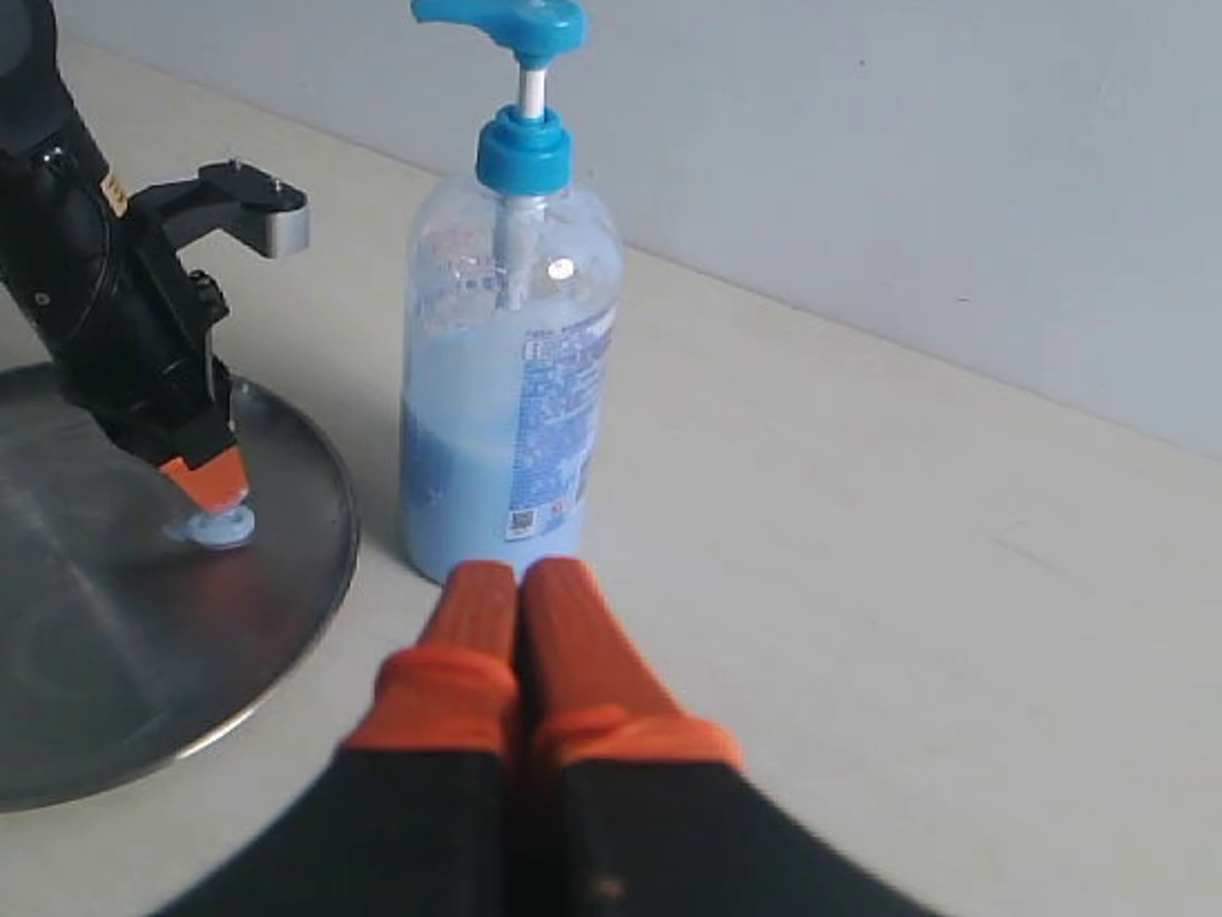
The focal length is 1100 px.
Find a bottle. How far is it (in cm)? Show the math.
Pixel: (516, 248)
Edges: (409, 285), (618, 290)
Size in the image = sqrt((618 - 409)**2 + (290 - 285)**2) = 209 px
Real size ~ 8.2 cm
Depth = focal length * real size / size in the image = 1100 * 8.2 / 209 = 43.2 cm
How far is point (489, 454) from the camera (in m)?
0.45
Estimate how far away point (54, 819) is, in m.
0.41
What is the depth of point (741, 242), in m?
0.70
